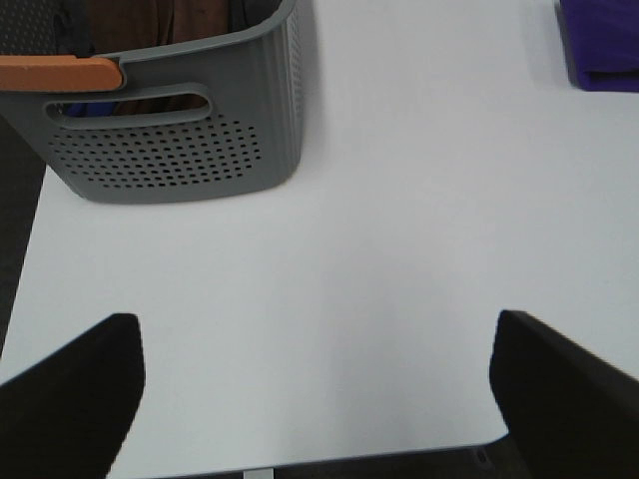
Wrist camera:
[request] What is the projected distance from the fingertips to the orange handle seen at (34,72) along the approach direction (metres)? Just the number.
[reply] 0.227
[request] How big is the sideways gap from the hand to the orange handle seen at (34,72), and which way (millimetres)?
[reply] left 175
